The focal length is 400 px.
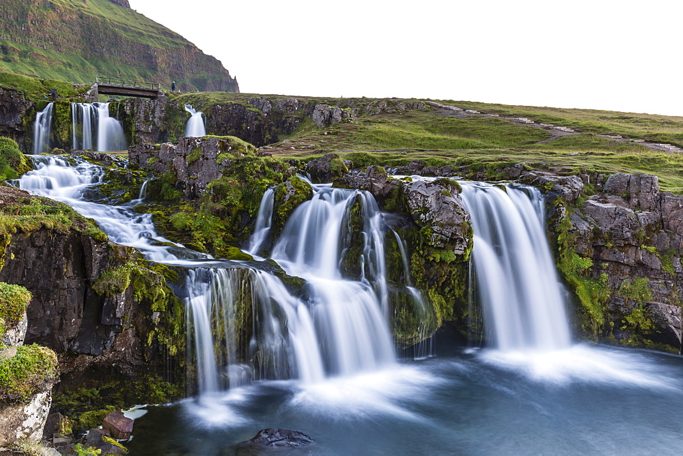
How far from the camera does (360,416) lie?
33.5ft

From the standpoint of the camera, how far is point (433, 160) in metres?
24.2

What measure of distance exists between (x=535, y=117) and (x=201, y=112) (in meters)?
39.2

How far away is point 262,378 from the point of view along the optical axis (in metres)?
11.6

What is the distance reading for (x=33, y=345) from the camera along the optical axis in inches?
247

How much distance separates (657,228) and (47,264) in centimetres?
2085

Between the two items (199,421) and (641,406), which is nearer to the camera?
(199,421)

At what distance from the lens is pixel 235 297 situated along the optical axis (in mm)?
11539

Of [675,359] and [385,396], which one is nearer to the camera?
[385,396]

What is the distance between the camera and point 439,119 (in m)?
46.3

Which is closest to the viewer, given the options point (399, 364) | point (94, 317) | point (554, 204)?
point (94, 317)

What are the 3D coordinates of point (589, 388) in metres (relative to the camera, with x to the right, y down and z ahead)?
(7.75, 5.00, 12.37)

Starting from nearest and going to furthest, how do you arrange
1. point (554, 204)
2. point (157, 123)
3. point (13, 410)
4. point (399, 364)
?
1. point (13, 410)
2. point (399, 364)
3. point (554, 204)
4. point (157, 123)

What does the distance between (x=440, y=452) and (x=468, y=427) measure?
146 cm

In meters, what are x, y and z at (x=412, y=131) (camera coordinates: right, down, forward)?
(7.24, -9.80, 40.16)

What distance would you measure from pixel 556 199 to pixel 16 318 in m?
18.4

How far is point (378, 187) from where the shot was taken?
1697 centimetres

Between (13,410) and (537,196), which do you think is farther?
(537,196)

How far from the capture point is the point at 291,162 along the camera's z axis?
856 inches

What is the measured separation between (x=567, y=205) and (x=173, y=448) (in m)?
17.0

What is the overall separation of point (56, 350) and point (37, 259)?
2.05 m

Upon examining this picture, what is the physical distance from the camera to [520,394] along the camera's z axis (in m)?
11.9

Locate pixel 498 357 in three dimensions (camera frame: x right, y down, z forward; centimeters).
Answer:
(571, 471, 1442)
